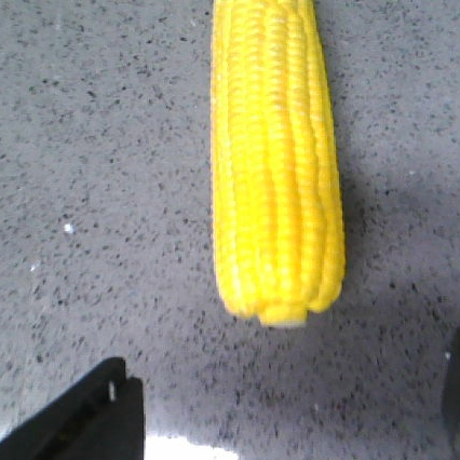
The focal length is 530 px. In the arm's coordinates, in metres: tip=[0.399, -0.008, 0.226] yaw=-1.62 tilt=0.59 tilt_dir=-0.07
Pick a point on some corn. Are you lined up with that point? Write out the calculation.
Corn: pixel (276, 163)
Spot straight below the gripper: (289, 382)
Offset right in the image ≈ -0.004 m
Offset up in the image ≈ 0.080 m
Image right, in the arm's axes = (cos(yaw), sin(yaw)) = (cos(-1.62), sin(-1.62)) = (-0.049, -0.999)
Image up, in the arm's axes = (-sin(yaw), cos(yaw)) = (0.999, -0.049)
Move = offset right · image right + offset up · image up = -0.004 · (-0.049, -0.999) + 0.080 · (0.999, -0.049) = (0.080, 0.000) m
Goal = tip + move = (0.399, -0.008) + (0.080, 0.000) = (0.479, -0.008) m
Distance to move = √(0.080² + 0.000²) = 0.080 m
Lined up (within 0.02 m)? 0.080 ≥ 0.02, so no
